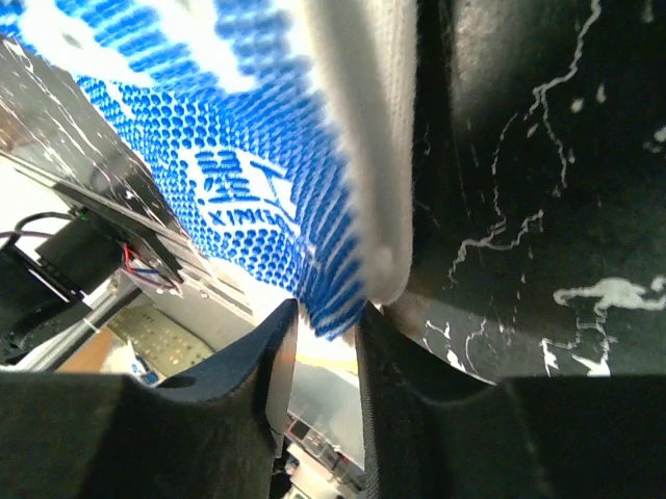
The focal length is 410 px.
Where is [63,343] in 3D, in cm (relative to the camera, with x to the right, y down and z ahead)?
(-47.2, 15.7, 70.6)

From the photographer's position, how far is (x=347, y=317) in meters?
0.131

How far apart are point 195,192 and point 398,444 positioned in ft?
0.371

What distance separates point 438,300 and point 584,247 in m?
0.058

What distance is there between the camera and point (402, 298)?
0.505 feet

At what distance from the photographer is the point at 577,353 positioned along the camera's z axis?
0.113 meters

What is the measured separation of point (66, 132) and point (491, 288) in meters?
0.289

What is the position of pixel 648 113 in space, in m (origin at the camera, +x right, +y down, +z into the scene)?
(0.047, -0.021, 0.060)

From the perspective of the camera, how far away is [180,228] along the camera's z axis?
0.274 metres

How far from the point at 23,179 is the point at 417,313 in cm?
68.4

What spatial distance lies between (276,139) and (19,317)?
0.340m

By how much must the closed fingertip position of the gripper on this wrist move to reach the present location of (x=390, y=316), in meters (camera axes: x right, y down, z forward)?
(0.026, 0.007, 0.022)

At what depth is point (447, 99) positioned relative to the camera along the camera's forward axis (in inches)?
3.11

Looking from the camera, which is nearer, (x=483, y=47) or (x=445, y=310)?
(x=483, y=47)

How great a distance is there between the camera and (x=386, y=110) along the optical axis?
7.9 centimetres

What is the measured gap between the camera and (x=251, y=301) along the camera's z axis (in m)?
0.182

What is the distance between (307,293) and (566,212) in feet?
0.264

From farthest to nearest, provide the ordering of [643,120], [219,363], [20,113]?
[20,113]
[219,363]
[643,120]

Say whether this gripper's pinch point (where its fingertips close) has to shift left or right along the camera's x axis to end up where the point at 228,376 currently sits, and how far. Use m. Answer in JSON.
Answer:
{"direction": "left", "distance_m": 0.018}

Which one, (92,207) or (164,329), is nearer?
(92,207)

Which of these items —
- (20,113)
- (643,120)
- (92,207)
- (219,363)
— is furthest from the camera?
(92,207)

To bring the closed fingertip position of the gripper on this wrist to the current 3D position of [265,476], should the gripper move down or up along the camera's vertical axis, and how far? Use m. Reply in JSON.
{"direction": "down", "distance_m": 0.025}

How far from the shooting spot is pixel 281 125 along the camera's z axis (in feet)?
0.302

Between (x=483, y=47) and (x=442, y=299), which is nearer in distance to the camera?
(x=483, y=47)

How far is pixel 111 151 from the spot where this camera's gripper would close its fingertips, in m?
0.177

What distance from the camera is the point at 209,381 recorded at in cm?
7.5

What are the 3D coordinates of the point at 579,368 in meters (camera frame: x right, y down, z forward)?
(0.072, 0.033, 0.118)
